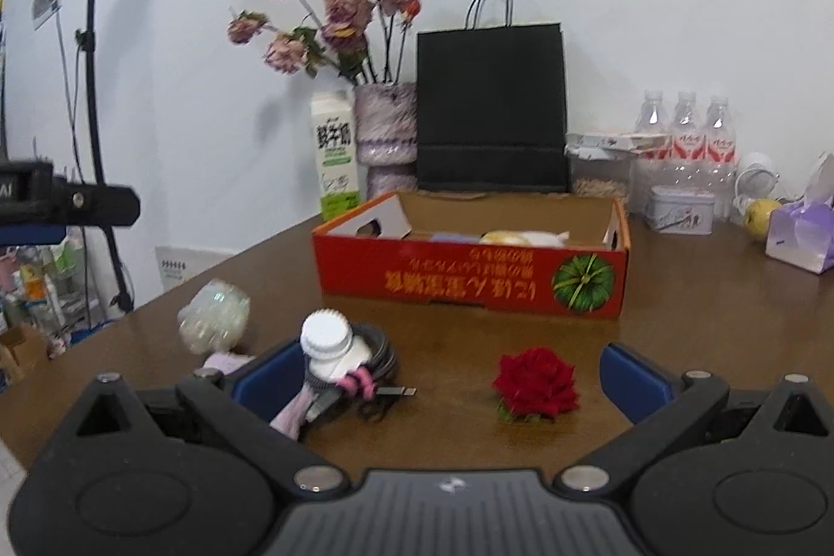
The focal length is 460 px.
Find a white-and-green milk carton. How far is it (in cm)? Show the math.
Position in the image: (334, 158)
Edges: (315, 157), (355, 153)
Apparent span = √((355 − 315)² + (157 − 153)²) = 40 px
Physical span ≈ 7.3 cm
Depth = focal length × physical span ÷ apparent span = 460 × 7.3 ÷ 40 = 84.0 cm
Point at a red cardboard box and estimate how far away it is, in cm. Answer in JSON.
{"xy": [470, 279], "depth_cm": 44.2}
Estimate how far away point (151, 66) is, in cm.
106.1
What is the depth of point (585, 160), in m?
0.703
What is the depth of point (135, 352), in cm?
36.7
